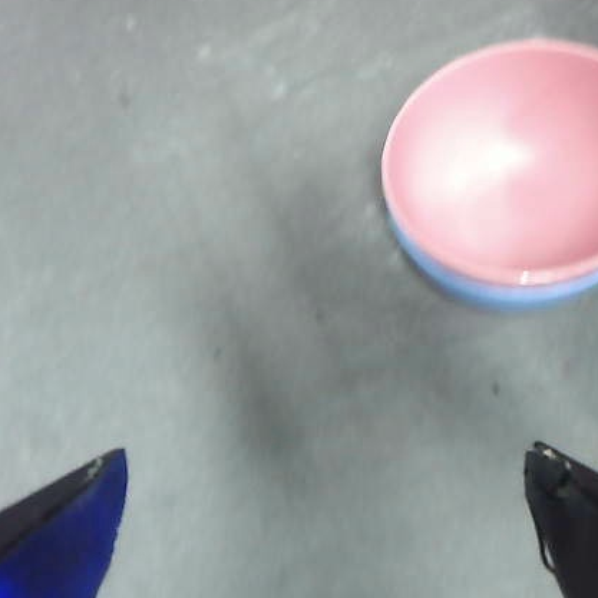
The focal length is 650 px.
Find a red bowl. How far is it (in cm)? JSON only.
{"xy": [531, 154], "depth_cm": 42.6}
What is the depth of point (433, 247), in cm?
36.5
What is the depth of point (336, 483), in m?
0.395
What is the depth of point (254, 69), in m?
0.533
